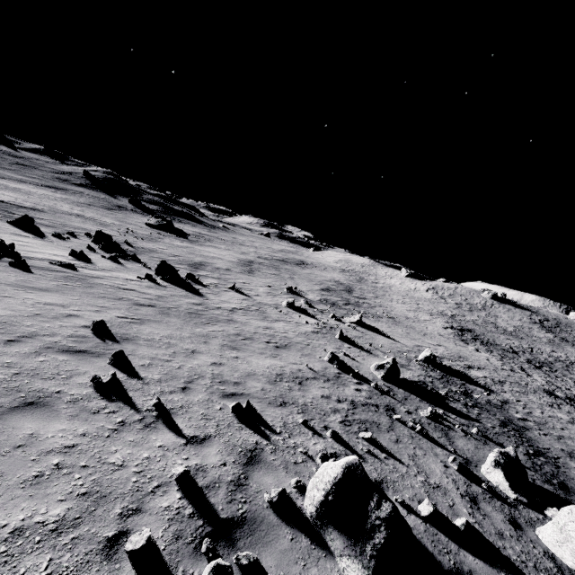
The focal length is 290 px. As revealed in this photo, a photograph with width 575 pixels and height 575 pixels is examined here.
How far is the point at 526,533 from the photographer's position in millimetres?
7117

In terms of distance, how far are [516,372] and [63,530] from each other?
36516 millimetres

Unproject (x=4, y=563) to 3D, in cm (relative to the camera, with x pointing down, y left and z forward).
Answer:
(278, 285, 289)

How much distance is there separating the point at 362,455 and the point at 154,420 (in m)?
5.32

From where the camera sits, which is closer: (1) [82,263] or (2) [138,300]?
(2) [138,300]

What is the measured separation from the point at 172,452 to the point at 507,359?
4067cm

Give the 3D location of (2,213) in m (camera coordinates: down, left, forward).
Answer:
(-7.08, 27.24, 27.45)

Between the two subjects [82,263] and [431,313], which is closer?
[82,263]

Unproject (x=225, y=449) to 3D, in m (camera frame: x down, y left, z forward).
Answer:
(3.26, 1.26, 5.79)

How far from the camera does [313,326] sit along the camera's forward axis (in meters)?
21.4

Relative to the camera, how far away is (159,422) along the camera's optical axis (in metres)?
5.85

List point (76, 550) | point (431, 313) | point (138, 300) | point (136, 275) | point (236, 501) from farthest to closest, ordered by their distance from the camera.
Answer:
point (431, 313), point (136, 275), point (138, 300), point (236, 501), point (76, 550)

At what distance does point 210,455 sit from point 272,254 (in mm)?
69725

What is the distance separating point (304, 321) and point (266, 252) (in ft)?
175

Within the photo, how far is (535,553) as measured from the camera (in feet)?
21.2

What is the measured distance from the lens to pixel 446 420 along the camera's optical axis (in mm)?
12797

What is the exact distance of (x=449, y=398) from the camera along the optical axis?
15.9 meters

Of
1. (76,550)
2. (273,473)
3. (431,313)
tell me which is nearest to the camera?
(76,550)

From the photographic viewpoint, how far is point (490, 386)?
68.6 feet

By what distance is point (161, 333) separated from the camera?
1076 cm

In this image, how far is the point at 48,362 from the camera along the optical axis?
647 centimetres

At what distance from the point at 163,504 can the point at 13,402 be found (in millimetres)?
3272

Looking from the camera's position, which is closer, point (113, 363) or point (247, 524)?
point (247, 524)
